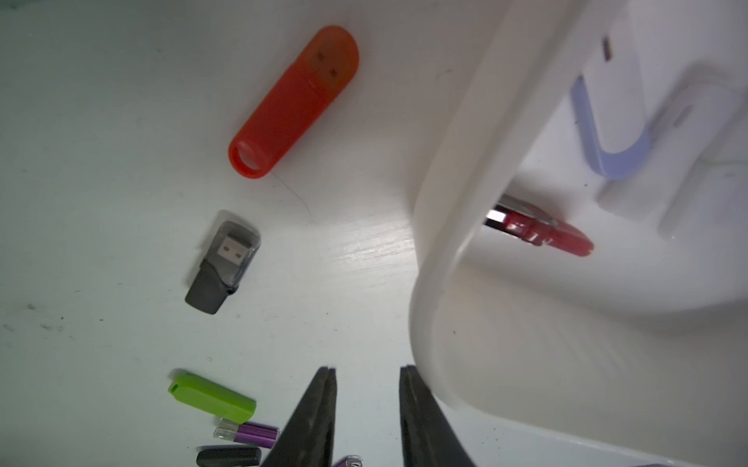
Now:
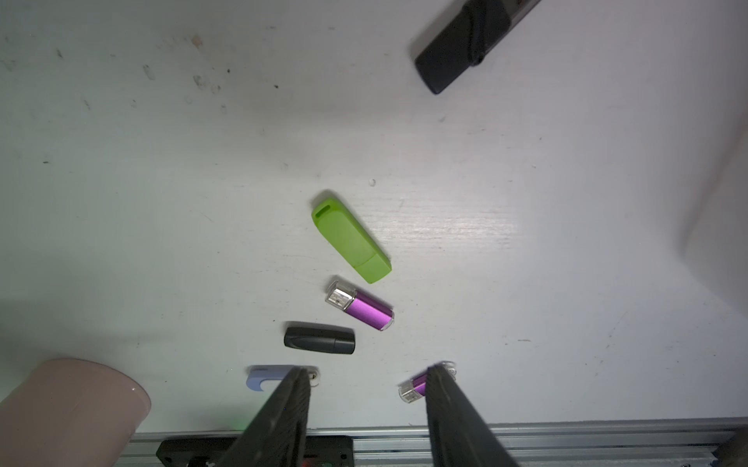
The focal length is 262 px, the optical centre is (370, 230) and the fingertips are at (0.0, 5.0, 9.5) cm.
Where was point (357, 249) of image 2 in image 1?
[215, 407]
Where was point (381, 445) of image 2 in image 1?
out of view
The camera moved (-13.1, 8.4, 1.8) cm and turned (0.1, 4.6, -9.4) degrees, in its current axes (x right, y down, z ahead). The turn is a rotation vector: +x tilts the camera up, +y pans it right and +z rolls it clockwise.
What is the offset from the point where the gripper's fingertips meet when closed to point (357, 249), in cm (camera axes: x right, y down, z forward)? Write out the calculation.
In image 1: (215, 407)
Lens distortion: small
Corrected for the turn = (215, 407) rotated by (-0.1, -4.6, 9.4) degrees = (156, 387)
Shift in x = 156 − 357 = -201 px
Pixels from centre = 156 − 370 = -214 px
Depth = (focal length × move right − pixels from centre × move ahead) ÷ shift = (262 × (-13.1) − (-214) × 1.8) ÷ (-201) = (-3432.2 − (-385.2)) ÷ (-201) = -3047 ÷ (-201) = 15.2 cm
Right of the camera = (x − centre x) × depth ÷ focal length = (357 − 370) × 15.2 ÷ 262 = -0.8 cm
Down from the camera = (y − centre y) × depth ÷ focal length = (249 − 230) × 15.2 ÷ 262 = 1.1 cm
Offset = (right, down, depth) − fingertips = (-0.8, 1.1, 15.2) − (0.0, 5.0, 9.5) = (-0.8, -3.9, 5.7) cm
Would the fingertips close on that exact spot? no
